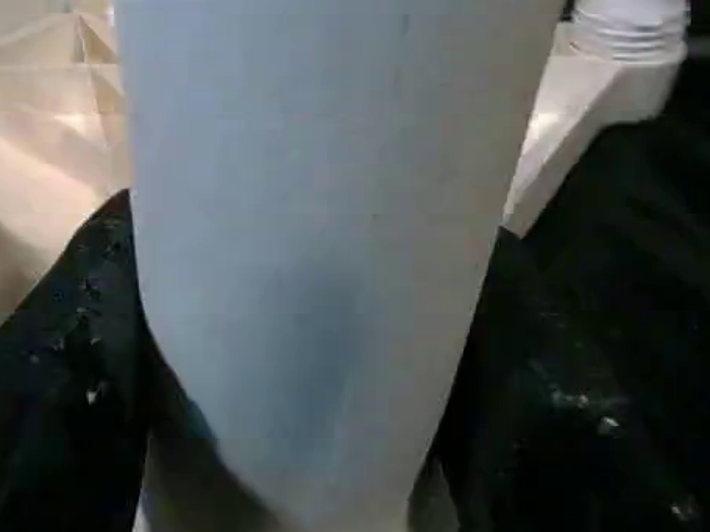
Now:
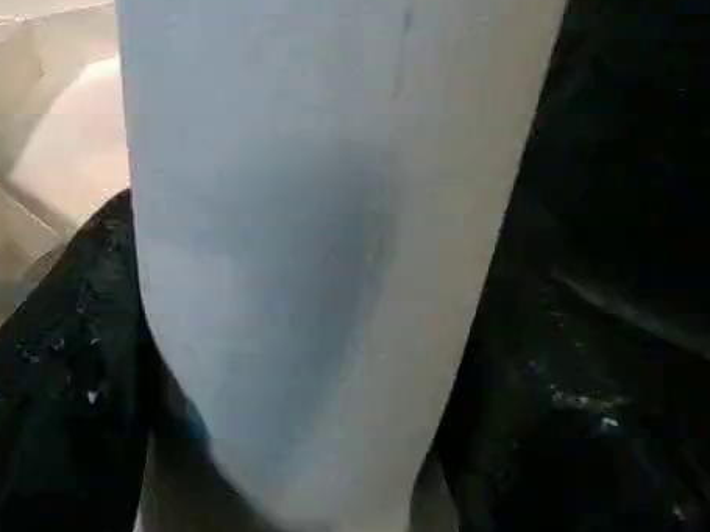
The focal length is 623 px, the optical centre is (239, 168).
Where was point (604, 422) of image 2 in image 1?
on the gripper
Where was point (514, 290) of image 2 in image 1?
on the gripper
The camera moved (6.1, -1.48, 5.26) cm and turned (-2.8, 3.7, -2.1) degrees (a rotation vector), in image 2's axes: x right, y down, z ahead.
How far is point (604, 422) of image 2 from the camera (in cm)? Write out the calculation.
In image 1: it moves with the camera, so can't triangulate
Depth by eye ≈ 5.5 cm
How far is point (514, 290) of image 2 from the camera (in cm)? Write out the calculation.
In image 1: it moves with the camera, so can't triangulate
Depth by eye ≈ 6.9 cm
